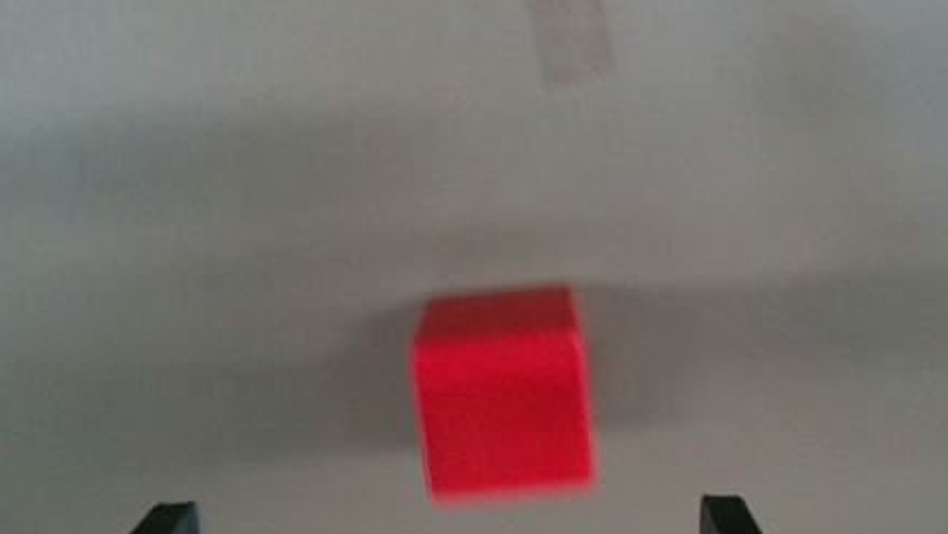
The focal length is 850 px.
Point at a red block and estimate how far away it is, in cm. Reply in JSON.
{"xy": [502, 389], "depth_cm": 24.0}
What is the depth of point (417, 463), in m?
0.293
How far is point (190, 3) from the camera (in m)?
0.264
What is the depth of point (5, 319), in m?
0.283
